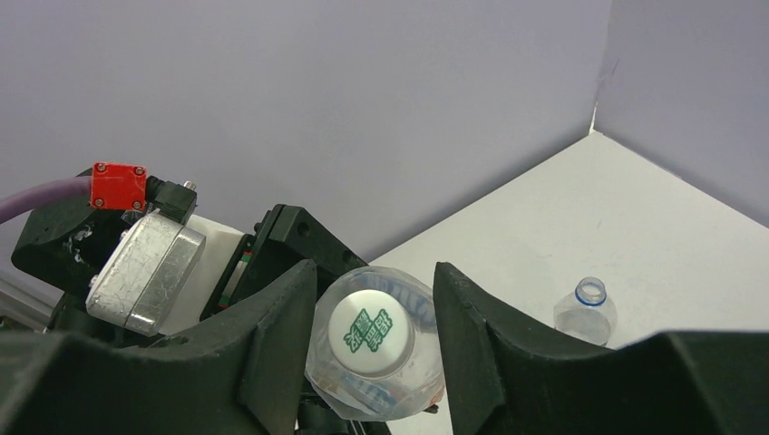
fingertips—the white cap near [365, 333] distance in mm? No need to be exact. Just the number.
Answer:
25
